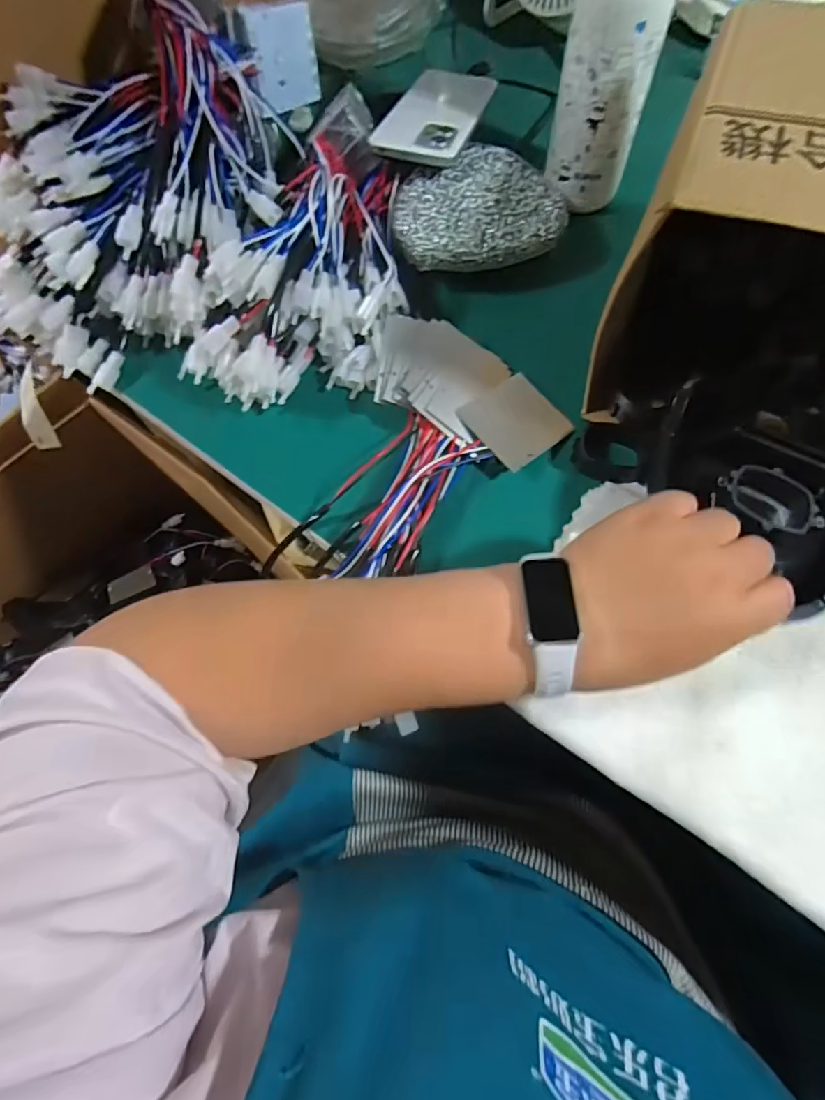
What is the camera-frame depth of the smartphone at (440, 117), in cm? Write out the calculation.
Opposite edges: (369, 145), (496, 83)
Actual span parallel to the image plane ≈ 11.2 cm
Span in pixels = √((496 − 369)² + (145 − 83)²) = 141 px
Focal length ≈ 530 px
Distance = focal length × actual span ÷ span in pixels = 530 × 11.2 ÷ 141 = 42.1 cm
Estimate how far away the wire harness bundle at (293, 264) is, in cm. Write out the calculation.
Opposite edges: (363, 98), (225, 396)
Actual span parallel to the image plane ≈ 23.9 cm
Span in pixels = √((363 − 225)² + (396 − 98)²) = 328 px
Distance = focal length × actual span ÷ span in pixels = 530 × 23.9 ÷ 328 = 38.6 cm
